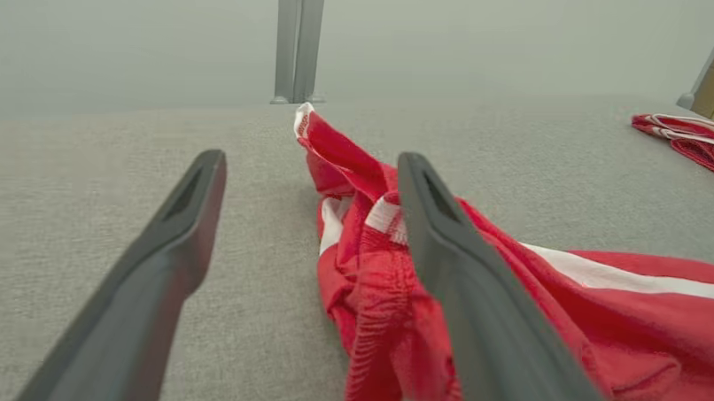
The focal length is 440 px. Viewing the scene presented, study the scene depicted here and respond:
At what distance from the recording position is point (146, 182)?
30.5 cm

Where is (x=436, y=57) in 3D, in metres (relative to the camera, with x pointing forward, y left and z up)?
(0.812, -0.151, 0.273)

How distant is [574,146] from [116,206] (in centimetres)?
42.6

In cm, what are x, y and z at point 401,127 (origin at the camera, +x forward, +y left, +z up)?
(43.4, -4.4, 7.3)

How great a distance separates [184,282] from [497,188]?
12.73 inches

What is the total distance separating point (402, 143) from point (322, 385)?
0.788 feet

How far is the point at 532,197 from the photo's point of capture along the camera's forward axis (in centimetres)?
36.6

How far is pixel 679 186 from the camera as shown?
42.5 centimetres

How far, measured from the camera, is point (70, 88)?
2.053ft

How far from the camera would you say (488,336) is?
0.243 ft

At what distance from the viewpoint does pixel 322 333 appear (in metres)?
0.24

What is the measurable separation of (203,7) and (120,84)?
19.1 cm

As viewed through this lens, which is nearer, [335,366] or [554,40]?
[335,366]

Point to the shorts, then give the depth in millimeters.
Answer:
(617, 333), 239 millimeters

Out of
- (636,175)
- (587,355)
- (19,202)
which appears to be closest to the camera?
(587,355)

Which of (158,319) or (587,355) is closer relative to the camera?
(158,319)

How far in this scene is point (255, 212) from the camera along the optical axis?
0.978ft

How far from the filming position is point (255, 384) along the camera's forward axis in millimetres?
212
